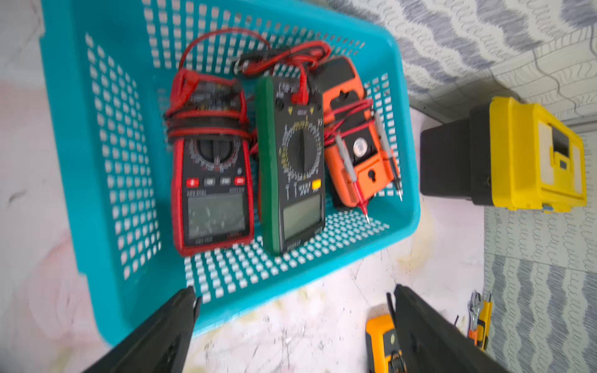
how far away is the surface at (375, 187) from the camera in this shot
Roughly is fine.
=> 278 mm
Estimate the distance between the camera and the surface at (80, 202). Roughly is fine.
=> 130 mm
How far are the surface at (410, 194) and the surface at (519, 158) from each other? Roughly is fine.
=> 204 mm
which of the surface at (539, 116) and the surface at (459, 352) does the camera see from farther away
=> The surface at (539, 116)
